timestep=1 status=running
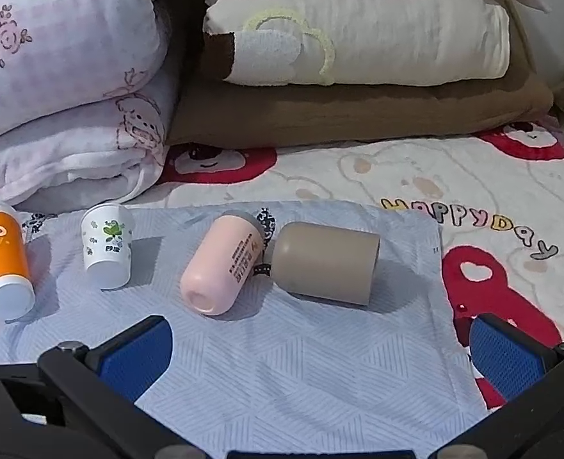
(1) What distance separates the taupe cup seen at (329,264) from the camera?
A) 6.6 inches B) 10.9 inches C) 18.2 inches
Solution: C) 18.2 inches
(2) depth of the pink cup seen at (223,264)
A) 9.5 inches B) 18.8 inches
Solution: B) 18.8 inches
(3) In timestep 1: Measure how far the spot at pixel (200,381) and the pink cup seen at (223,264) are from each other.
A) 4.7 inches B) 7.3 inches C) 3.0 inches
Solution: A) 4.7 inches
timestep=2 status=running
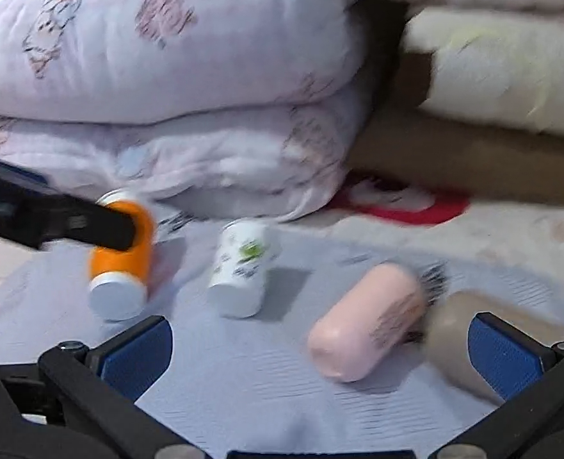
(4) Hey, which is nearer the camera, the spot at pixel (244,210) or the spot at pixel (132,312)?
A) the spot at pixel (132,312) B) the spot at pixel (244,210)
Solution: A) the spot at pixel (132,312)
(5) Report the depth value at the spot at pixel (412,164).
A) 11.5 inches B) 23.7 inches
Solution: B) 23.7 inches
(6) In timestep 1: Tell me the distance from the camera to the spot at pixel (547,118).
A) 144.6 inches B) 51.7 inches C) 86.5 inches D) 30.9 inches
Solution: D) 30.9 inches
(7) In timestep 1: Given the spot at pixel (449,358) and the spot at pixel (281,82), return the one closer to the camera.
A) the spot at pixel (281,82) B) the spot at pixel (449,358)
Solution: B) the spot at pixel (449,358)
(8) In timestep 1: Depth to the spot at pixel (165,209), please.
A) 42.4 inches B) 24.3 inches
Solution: B) 24.3 inches
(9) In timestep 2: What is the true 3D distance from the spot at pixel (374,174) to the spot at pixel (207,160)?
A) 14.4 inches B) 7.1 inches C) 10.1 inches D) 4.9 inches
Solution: C) 10.1 inches
